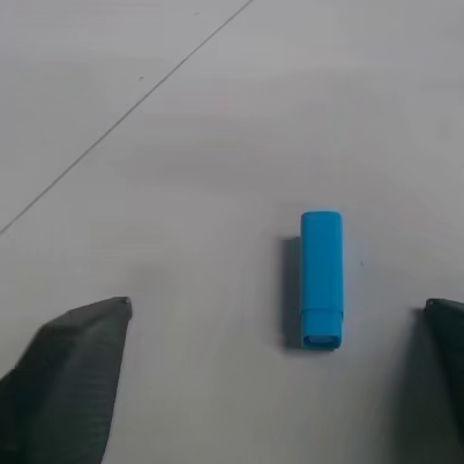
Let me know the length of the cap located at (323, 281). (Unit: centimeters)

About 3.3 centimeters

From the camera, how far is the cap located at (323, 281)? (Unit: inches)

About 4.1 inches

